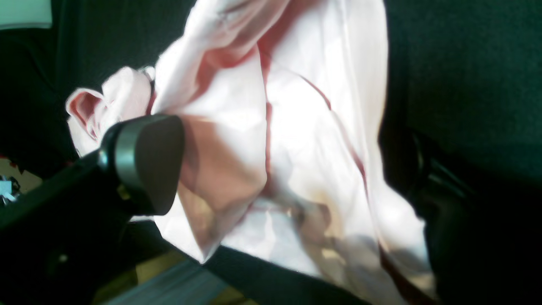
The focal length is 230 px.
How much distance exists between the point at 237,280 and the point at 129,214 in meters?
0.182

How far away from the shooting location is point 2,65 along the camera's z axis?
0.509m

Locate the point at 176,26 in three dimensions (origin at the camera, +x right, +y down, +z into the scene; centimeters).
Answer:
(-7.7, -10.2, 18.6)

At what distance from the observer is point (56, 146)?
62.6 centimetres

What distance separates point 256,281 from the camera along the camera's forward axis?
7.84 inches

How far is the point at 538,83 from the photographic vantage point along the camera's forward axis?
0.075 m

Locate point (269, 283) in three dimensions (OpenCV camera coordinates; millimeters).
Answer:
(-2, 106, 189)

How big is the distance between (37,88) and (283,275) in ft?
2.403

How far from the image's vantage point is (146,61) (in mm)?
232

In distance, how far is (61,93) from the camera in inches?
19.24

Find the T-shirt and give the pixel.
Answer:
[296,140]

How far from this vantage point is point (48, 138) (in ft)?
2.018

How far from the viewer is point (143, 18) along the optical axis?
8.55 inches
